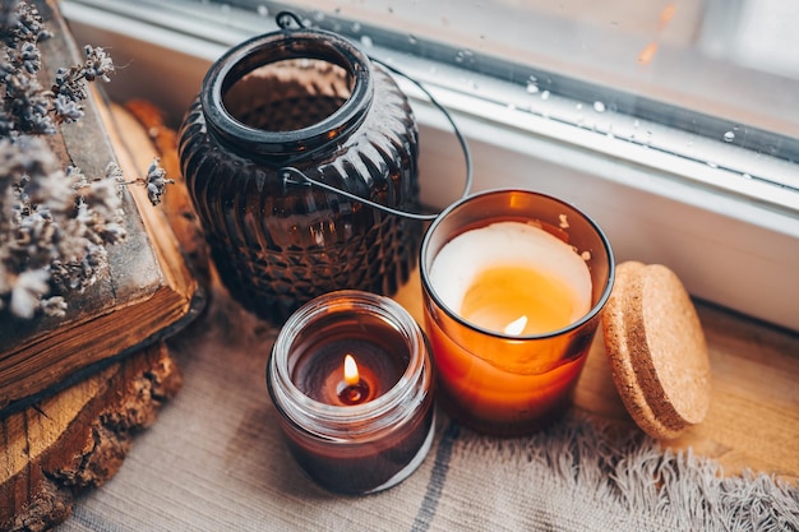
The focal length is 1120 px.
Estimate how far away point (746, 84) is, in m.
0.48
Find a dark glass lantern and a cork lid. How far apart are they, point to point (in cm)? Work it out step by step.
Dark glass lantern: at (289, 143), depth ≈ 43.9 cm
Cork lid: at (656, 350), depth ≈ 46.6 cm
Gap in the image plane ≈ 17.2 cm
Depth gap = 46.6 − 43.9 = 2.7 cm
Distance = √(gap in the image plane² + depth gap²) = √(17.2² + 2.7²) = 17.4 cm
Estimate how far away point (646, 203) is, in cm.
50.1
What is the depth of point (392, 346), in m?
0.49
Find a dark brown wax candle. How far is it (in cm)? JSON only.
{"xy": [359, 398], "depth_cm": 47.7}
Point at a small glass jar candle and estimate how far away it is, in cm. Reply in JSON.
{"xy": [511, 305], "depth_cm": 50.3}
